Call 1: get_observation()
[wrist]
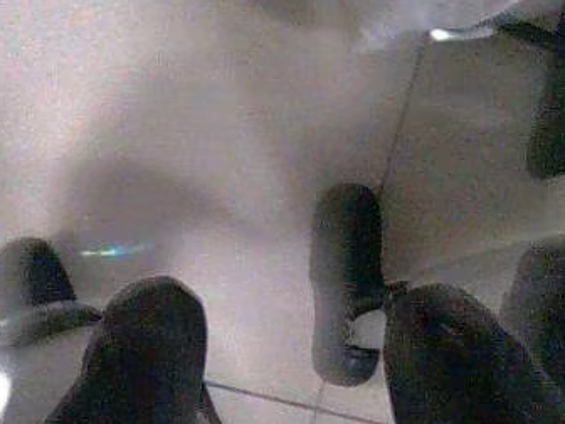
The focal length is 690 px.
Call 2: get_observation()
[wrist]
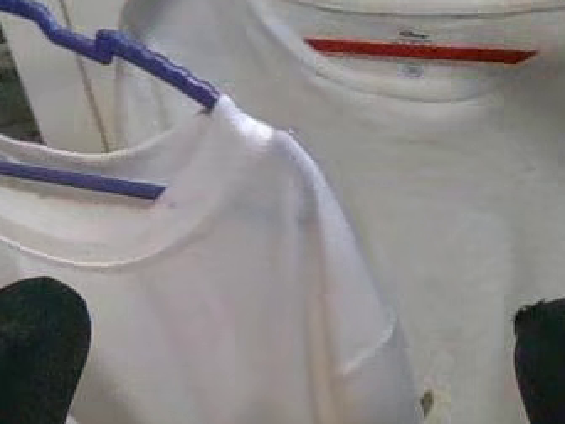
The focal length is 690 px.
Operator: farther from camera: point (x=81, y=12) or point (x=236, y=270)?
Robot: point (x=81, y=12)
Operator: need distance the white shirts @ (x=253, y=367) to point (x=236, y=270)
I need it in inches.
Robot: 2.2 inches
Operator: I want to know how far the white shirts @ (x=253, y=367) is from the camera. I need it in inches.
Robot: 12.3 inches
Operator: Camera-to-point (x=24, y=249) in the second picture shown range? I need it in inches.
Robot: 12.8 inches
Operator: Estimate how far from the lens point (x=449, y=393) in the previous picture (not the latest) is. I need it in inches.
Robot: 3.1 inches
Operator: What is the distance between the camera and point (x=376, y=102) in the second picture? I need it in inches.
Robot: 15.4 inches
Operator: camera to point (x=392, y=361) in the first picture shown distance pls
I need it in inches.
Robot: 3.8 inches
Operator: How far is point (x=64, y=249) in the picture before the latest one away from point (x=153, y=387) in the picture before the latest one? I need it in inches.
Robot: 20.8 inches
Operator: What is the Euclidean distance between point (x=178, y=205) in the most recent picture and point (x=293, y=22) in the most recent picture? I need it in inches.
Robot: 6.2 inches
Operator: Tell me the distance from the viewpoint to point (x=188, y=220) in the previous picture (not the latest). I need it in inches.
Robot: 23.8 inches
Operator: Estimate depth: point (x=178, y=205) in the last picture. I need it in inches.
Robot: 10.9 inches
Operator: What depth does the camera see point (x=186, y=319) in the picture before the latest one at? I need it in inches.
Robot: 3.5 inches
